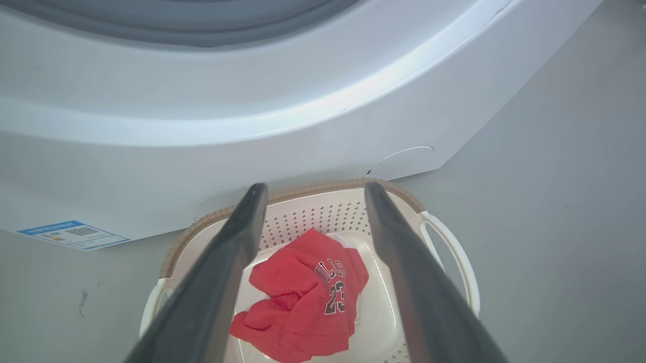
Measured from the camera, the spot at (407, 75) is 222 millimetres away.
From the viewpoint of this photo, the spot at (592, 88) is 649 millimetres away.
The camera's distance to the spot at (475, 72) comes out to 232 millimetres.
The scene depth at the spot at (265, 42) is 177 millimetres.
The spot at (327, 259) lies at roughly 312 millimetres from the camera.
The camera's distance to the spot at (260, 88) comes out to 212 millimetres.
